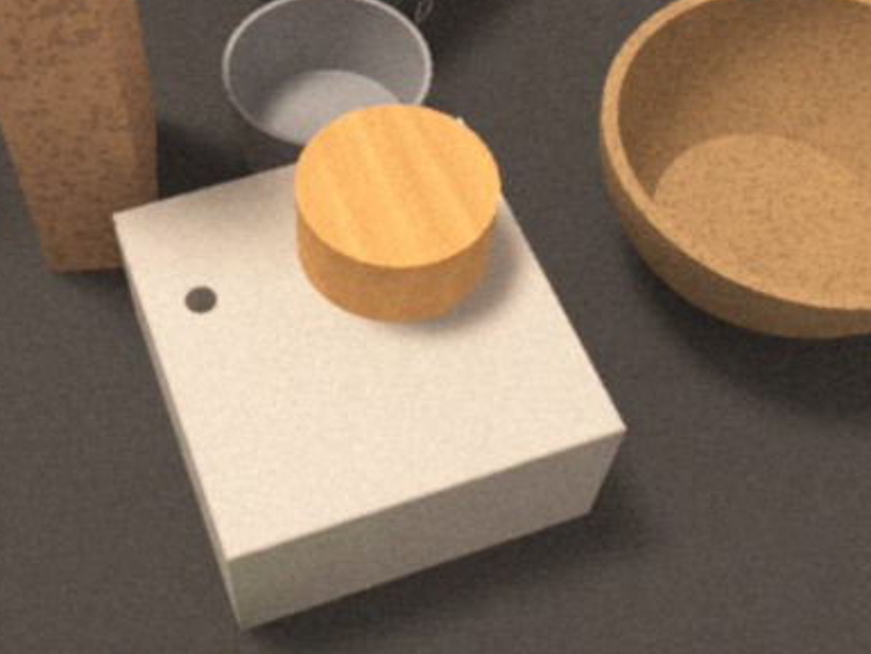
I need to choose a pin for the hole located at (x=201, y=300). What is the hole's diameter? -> about 0.007 metres
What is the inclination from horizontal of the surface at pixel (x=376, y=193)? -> about 0 degrees
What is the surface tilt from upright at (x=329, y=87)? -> about 90 degrees
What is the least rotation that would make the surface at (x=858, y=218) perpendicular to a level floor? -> about 90 degrees
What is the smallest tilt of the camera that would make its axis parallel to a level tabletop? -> about 58 degrees
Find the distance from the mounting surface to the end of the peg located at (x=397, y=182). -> about 0.020 metres
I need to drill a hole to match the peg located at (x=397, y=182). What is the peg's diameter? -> about 0.040 metres
